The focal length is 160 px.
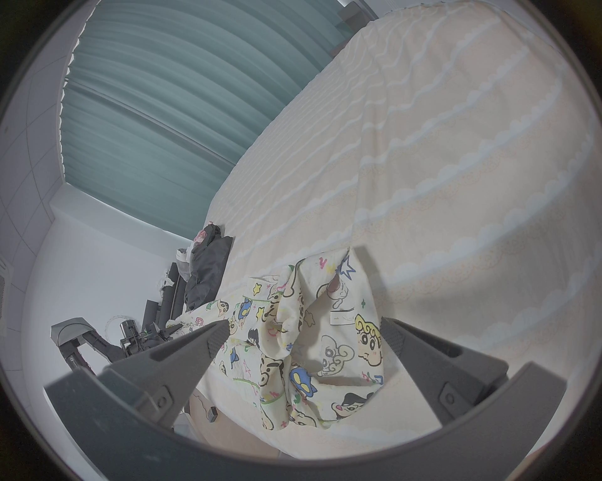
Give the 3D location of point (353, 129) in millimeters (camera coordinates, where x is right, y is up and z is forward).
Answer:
(100, 212, 265)

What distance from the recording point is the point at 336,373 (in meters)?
0.133

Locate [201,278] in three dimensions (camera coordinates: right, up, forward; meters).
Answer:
(-0.352, -0.135, 0.516)

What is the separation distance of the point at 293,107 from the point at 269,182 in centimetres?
58.2

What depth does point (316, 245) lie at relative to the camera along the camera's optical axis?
0.765ft

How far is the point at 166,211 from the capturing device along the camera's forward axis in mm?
1851

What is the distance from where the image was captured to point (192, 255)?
0.605m

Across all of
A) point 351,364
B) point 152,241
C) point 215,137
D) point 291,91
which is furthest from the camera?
point 152,241

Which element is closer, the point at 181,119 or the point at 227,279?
the point at 227,279

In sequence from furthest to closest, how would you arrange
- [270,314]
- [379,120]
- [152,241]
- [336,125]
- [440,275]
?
[152,241], [336,125], [379,120], [270,314], [440,275]

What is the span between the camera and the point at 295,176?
359mm

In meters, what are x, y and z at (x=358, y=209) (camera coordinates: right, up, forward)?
(0.072, 0.038, 0.194)

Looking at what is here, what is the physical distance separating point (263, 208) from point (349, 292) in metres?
0.329

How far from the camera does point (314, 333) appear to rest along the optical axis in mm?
175

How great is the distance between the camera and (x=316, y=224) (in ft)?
0.814

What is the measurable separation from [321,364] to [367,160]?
0.265 metres

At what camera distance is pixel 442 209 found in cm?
12.5

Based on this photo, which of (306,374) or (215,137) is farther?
(215,137)

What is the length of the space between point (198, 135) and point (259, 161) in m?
1.099

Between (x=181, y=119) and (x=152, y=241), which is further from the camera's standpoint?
(x=152, y=241)

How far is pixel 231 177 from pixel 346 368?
1276mm

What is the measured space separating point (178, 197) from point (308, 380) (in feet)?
7.626

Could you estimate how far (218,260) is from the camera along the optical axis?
49.5 centimetres
